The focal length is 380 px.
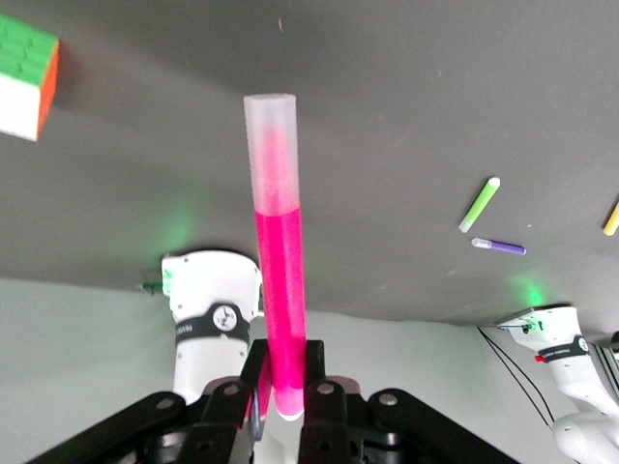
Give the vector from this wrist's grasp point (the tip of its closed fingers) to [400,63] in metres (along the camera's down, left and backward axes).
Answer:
(-0.222, -0.092, -0.179)

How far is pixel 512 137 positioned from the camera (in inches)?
17.36

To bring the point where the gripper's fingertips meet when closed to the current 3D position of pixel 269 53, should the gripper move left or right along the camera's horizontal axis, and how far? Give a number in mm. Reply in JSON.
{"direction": "left", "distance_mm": 27}

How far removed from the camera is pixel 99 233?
0.565 m

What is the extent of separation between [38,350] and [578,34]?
0.876 metres

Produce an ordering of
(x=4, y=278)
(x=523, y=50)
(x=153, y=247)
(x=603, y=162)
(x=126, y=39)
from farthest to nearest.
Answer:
(x=4, y=278) > (x=153, y=247) > (x=603, y=162) > (x=523, y=50) > (x=126, y=39)

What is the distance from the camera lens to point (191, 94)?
35.8 centimetres

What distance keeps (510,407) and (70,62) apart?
1.319 m

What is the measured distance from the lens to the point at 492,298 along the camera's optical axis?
3.216 feet

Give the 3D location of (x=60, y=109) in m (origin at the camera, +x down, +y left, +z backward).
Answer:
(-0.123, 0.246, -0.362)

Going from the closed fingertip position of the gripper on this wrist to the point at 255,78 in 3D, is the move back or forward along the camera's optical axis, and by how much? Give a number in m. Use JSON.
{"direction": "forward", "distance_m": 0.183}

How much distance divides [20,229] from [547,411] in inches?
56.12

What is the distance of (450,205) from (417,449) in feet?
1.682

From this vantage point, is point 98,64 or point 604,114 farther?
point 604,114

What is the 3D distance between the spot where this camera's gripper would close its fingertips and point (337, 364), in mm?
821

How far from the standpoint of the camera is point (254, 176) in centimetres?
11.8

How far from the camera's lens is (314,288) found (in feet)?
2.720

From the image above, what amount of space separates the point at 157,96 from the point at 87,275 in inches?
18.71

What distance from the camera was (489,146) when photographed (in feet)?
1.483

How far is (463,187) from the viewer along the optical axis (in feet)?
1.723

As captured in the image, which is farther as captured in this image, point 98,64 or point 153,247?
point 153,247

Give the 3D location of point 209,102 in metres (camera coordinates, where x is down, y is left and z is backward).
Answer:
(-0.131, 0.101, -0.367)

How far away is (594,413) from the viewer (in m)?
0.994

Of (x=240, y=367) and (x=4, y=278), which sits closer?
(x=240, y=367)

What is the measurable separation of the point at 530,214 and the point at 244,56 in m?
0.514

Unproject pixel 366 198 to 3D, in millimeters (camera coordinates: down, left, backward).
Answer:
(-53, -76, -533)

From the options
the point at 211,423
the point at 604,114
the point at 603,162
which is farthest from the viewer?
the point at 603,162
